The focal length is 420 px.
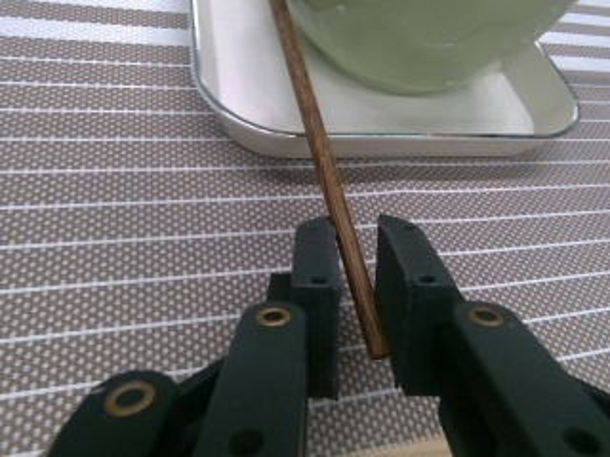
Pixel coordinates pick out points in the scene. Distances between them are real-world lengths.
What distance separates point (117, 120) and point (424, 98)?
0.12m

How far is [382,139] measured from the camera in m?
0.14

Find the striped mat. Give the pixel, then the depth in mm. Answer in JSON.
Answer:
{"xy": [52, 237], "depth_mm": 114}

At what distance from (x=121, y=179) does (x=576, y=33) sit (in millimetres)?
263

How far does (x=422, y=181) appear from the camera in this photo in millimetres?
151

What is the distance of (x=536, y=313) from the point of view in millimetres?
131

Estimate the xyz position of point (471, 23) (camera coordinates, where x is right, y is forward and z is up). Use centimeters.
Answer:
(5.0, 12.3, 6.2)

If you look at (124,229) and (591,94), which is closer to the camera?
(124,229)

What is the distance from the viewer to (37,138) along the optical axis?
13.0cm

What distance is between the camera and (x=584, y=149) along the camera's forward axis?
182 mm

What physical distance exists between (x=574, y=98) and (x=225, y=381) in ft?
0.59

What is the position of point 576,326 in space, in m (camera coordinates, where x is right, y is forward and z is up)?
(0.088, 0.131, -0.032)

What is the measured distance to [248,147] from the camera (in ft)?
0.46

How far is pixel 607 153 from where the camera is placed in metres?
0.18

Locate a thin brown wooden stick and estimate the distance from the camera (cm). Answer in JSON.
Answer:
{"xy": [319, 143], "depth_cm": 10.7}

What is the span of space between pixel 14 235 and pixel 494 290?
0.14m

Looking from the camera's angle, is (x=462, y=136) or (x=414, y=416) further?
(x=462, y=136)

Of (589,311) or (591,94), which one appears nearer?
(589,311)

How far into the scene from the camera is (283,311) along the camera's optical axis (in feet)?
0.23
